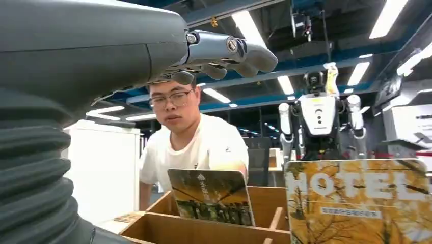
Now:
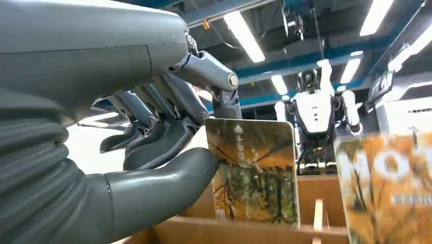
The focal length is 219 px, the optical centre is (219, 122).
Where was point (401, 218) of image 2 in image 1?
[326, 224]
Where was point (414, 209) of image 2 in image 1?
[335, 218]
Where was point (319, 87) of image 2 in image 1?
[324, 90]
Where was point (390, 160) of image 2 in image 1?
[322, 180]
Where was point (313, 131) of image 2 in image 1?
[316, 133]
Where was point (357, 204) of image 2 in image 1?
[297, 212]
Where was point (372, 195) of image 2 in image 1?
[308, 206]
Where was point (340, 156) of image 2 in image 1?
[288, 174]
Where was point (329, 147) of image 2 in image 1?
[331, 151]
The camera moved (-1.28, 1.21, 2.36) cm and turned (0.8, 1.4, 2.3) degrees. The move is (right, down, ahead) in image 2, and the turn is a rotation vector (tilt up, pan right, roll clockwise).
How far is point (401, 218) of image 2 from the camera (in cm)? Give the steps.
Same point in image 1: (326, 224)
Lens distortion: small
Without the rotation = (326, 224) rotated by (-0.8, -1.4, -2.3) degrees = (324, 222)
Parallax in x = 324 - 401 = -77 px
Pixels from centre = 324 - 219 = 105 px
Depth = (focal length * move right - pixels from centre * move ahead) / parallax = (219 * (-1.28) - 105 * 2.36) / (-77) = (-280.32 - 247.8) / (-77) = -528.12 / (-77) = 6.9 cm
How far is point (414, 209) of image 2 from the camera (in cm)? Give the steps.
Same point in image 1: (335, 218)
Lens distortion: small
Without the rotation = (335, 218) rotated by (-0.8, -1.4, -2.3) degrees = (333, 216)
Parallax in x = 333 - 414 = -81 px
Pixels from centre = 333 - 219 = 114 px
Depth = (focal length * move right - pixels from centre * move ahead) / parallax = (219 * (-1.28) - 114 * 2.36) / (-81) = (-280.32 - 269.04) / (-81) = -549.36 / (-81) = 6.8 cm
